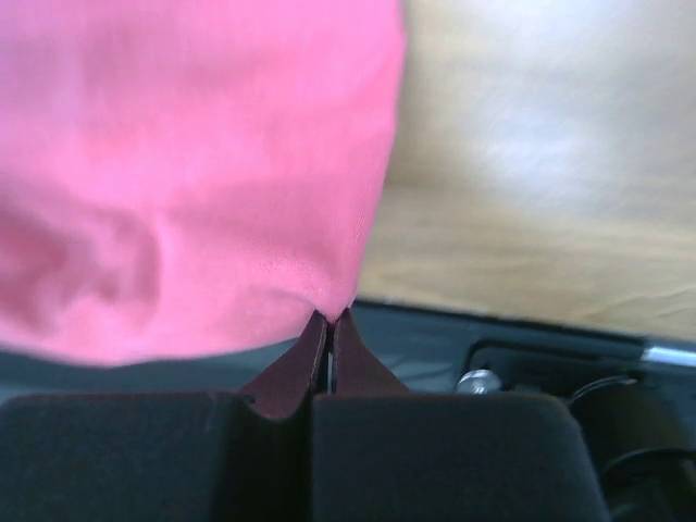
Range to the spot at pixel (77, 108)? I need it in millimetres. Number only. 210
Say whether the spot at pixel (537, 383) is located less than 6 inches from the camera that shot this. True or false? false
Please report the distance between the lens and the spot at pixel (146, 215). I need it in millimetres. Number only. 224
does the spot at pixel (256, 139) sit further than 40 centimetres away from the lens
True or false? false
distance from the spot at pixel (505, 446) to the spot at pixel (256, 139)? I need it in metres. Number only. 0.20
